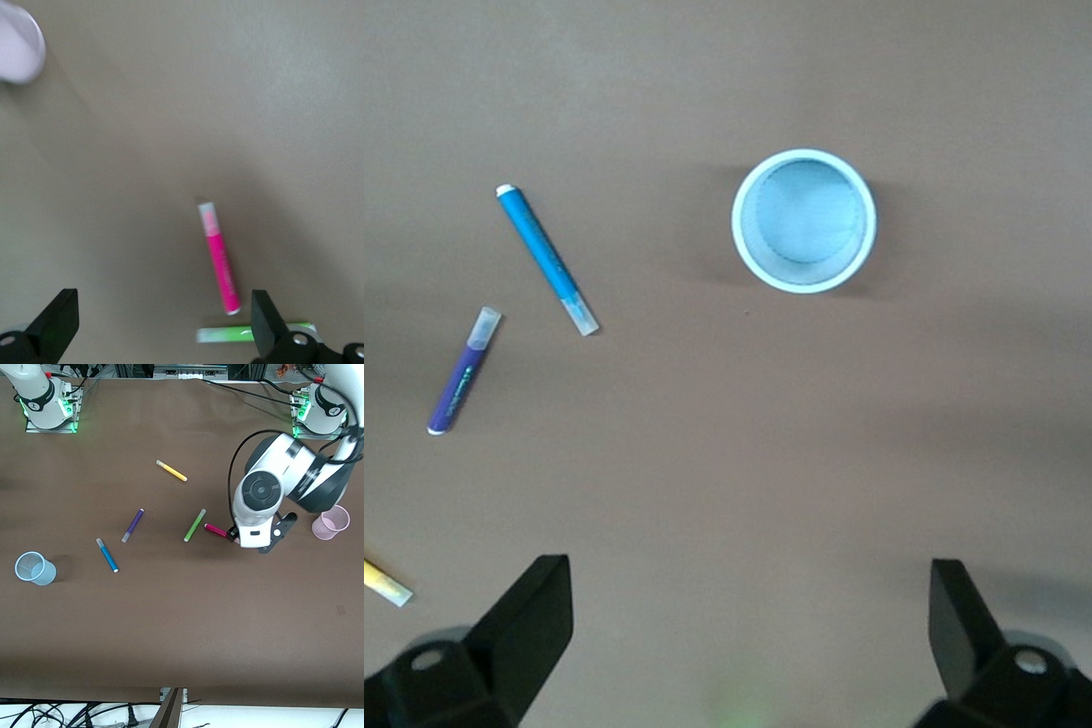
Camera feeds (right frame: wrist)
Robot, is the blue cup at (x=805, y=223) under 90 centimeters from your finger tips? Return JSON.
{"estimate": true}
